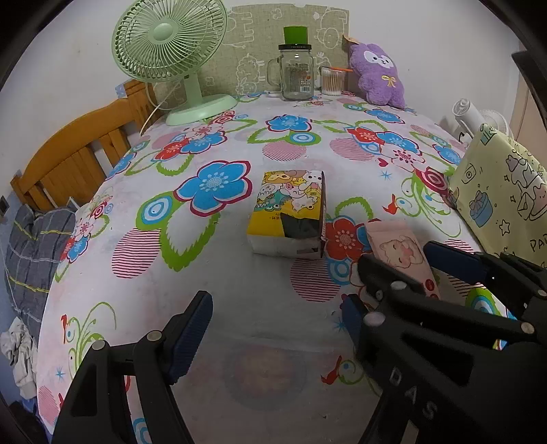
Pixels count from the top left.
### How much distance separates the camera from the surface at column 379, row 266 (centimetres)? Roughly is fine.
It's roughly 10 cm from the lens.

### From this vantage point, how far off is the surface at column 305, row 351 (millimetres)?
Maybe 104 mm.

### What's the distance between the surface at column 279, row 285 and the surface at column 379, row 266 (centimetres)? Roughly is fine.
They're about 6 cm apart.

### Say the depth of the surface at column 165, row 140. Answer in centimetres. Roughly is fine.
Maybe 31 cm.

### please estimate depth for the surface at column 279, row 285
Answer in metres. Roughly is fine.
That's 0.13 m.

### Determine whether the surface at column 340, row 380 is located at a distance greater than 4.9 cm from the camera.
yes

